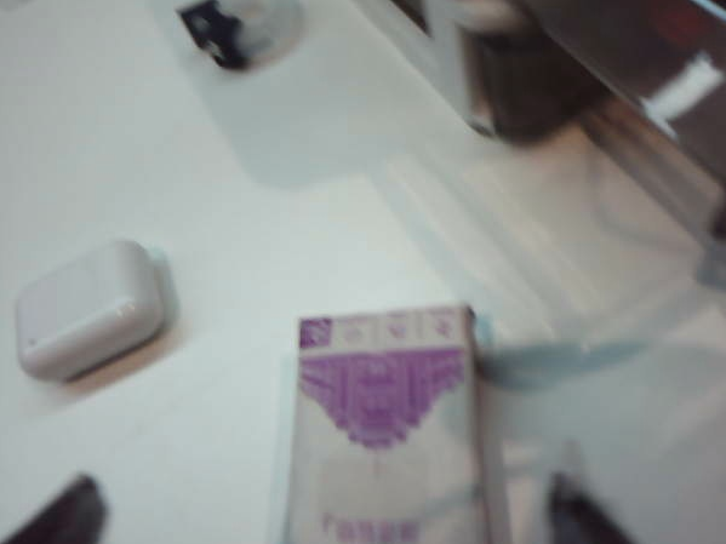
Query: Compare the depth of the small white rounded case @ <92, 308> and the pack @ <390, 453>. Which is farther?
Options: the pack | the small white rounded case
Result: the small white rounded case
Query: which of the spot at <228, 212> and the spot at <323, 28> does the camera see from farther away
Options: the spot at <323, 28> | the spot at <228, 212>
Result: the spot at <323, 28>
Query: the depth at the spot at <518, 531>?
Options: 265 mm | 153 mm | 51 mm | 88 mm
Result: 153 mm
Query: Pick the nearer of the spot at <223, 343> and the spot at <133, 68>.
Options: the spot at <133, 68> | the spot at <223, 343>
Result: the spot at <223, 343>
